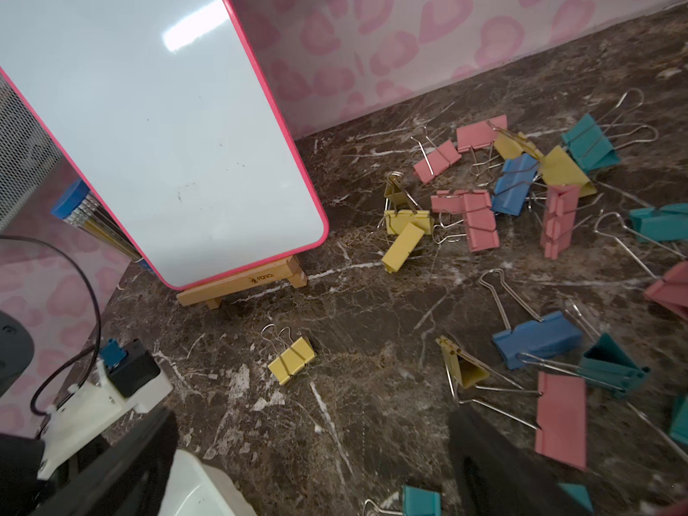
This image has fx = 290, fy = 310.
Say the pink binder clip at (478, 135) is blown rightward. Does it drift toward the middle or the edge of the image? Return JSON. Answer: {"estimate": "the edge"}
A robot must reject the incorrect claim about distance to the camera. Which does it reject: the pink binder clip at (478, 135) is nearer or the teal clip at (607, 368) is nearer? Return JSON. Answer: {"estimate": "the pink binder clip is nearer"}
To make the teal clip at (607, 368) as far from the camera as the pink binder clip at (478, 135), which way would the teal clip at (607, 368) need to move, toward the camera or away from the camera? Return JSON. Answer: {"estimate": "away from the camera"}
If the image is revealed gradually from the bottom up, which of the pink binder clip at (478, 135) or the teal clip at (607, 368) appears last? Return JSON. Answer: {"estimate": "the pink binder clip"}
